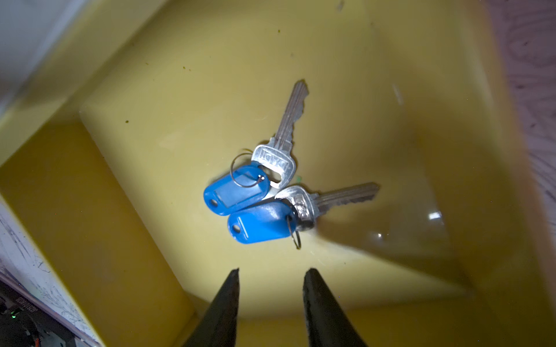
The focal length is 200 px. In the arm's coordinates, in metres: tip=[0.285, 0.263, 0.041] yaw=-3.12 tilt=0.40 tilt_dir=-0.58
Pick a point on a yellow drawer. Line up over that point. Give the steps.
Yellow drawer: pixel (121, 209)
Where the gripper would land: (289, 246)
Offset right in the picture ≈ -0.129 m
Offset up in the picture ≈ 0.009 m
Picture right, in the arm's axes = (cos(yaw), sin(yaw)) = (cos(-3.12), sin(-3.12)) = (-1.000, -0.022)
Picture up, in the arm's axes = (-sin(yaw), cos(yaw)) = (0.022, -1.000)
Move = offset right × picture right + offset up × picture up = -0.129 × (-1.000, -0.022) + 0.009 × (0.022, -1.000) = (0.129, -0.006) m
New position = tip + move = (0.285, 0.263) + (0.129, -0.006) = (0.414, 0.257) m
Distance to move = √(0.129² + (-0.006)²) = 0.129 m
Lined up before moving (within 0.02 m)? 0.129 ≥ 0.02, so no
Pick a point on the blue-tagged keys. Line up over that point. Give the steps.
Blue-tagged keys: pixel (263, 221)
Where the gripper would land: (289, 246)
Offset right in the picture ≈ -0.016 m
Offset up in the picture ≈ 0.016 m
Picture right, in the arm's axes = (cos(yaw), sin(yaw)) = (cos(-3.12), sin(-3.12)) = (-1.000, -0.022)
Picture up, in the arm's axes = (-sin(yaw), cos(yaw)) = (0.022, -1.000)
Move = offset right × picture right + offset up × picture up = -0.016 × (-1.000, -0.022) + 0.016 × (0.022, -1.000) = (0.016, -0.016) m
New position = tip + move = (0.285, 0.263) + (0.016, -0.016) = (0.301, 0.247) m
Distance to move = √(0.016² + (-0.016)²) = 0.023 m
Lined up before moving (within 0.02 m)? 0.023 ≥ 0.02, so no
